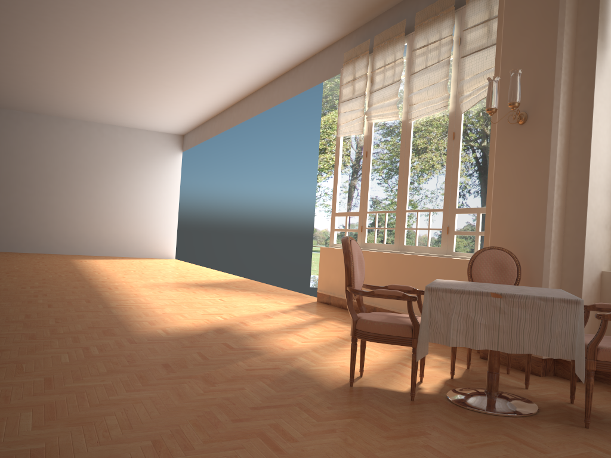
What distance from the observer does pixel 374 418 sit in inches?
106

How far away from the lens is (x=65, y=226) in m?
15.6

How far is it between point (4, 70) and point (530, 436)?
12.0 metres

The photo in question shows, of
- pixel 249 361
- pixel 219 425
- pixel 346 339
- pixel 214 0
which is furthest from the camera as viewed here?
pixel 214 0

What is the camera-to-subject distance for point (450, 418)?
2.77 metres

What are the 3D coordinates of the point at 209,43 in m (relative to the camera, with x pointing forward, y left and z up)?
(8.69, 1.57, 3.15)

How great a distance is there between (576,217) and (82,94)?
11822 millimetres

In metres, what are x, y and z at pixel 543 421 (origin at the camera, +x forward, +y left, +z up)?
(2.83, -1.28, -0.99)

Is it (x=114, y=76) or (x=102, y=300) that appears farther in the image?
(x=114, y=76)

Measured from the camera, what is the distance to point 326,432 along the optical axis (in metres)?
2.45

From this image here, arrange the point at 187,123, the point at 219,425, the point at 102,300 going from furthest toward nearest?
the point at 187,123
the point at 102,300
the point at 219,425

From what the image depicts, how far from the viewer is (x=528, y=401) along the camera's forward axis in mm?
3146

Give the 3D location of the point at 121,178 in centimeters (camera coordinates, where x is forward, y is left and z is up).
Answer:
(1622, 564, 174)

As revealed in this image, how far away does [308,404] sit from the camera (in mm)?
2864

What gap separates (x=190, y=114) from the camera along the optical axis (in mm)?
14010

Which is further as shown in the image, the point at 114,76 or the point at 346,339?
the point at 114,76

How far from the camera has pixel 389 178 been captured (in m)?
6.58

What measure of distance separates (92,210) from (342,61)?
1068cm

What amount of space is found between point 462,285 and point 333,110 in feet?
37.6

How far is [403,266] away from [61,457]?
4471 mm

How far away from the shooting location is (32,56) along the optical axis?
998 cm

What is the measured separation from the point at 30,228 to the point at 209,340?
42.3 feet

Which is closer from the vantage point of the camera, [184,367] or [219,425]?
[219,425]
